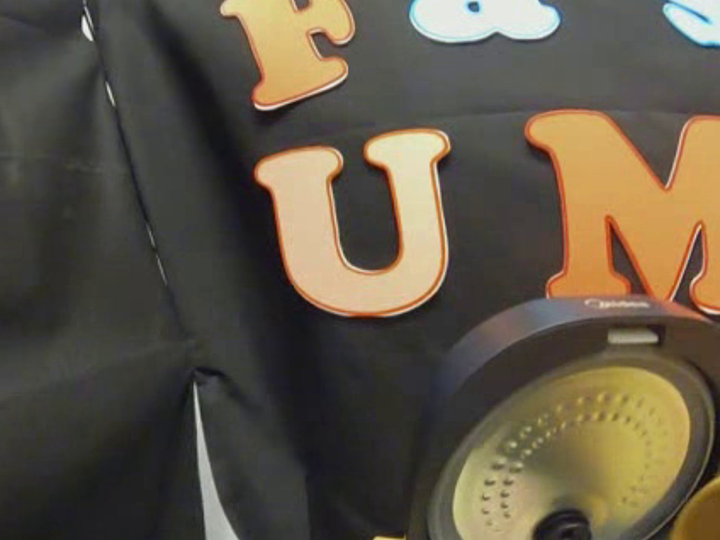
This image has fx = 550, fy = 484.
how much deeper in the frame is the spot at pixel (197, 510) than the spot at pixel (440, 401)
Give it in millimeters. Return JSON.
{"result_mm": 718}
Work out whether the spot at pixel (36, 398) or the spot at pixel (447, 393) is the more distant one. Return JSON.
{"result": "spot at pixel (36, 398)"}
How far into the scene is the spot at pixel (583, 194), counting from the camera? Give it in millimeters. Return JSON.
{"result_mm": 747}
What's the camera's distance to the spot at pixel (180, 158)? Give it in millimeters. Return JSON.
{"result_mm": 1003}
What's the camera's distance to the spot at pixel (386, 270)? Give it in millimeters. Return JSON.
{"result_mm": 881}
